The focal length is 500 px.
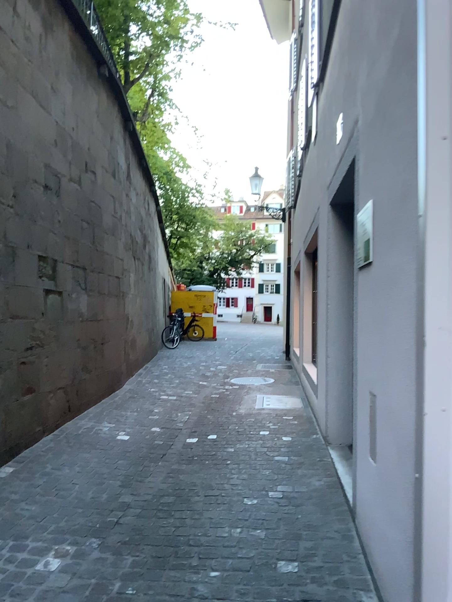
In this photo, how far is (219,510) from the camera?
9.78ft

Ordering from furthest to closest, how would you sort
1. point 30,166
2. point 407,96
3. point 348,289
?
point 30,166
point 348,289
point 407,96

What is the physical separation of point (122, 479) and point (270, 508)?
1.10m

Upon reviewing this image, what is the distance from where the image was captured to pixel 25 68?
14.2ft

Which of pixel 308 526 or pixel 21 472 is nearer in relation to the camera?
pixel 308 526

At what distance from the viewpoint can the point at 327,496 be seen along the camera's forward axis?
3.15 meters

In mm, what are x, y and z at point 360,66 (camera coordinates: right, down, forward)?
(711, -1204, 2615)

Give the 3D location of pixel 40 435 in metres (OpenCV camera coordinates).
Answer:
(-1.60, 1.22, 4.31)

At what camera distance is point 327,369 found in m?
4.49

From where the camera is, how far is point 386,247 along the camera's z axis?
2041 mm

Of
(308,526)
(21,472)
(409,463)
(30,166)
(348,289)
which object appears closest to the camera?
(409,463)

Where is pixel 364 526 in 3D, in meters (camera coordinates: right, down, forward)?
(0.67, 1.12, 2.39)

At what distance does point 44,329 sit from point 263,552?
2975 millimetres

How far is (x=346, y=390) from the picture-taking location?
4105mm

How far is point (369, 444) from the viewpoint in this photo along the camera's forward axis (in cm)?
230

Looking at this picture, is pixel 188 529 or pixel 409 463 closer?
pixel 409 463

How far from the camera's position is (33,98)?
14.9 feet

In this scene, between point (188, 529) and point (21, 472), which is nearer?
point (188, 529)

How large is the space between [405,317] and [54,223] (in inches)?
161

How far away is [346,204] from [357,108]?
1.10 m

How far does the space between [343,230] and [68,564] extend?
299 cm

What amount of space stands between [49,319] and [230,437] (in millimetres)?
2025

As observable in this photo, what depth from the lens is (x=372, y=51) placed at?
227 centimetres
